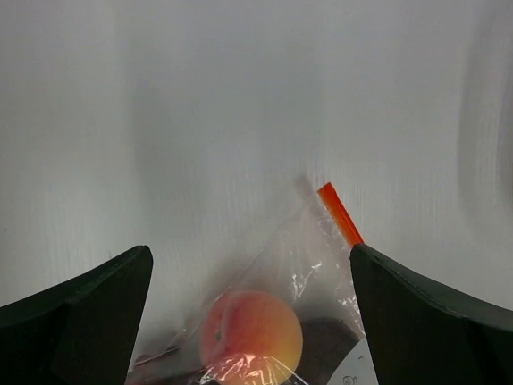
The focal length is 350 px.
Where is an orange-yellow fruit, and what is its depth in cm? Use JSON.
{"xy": [252, 334], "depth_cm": 24.2}
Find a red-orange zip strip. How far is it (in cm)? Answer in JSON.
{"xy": [327, 193], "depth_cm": 29.7}
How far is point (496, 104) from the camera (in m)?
0.304
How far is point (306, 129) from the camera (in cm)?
29.2
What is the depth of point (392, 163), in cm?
30.3
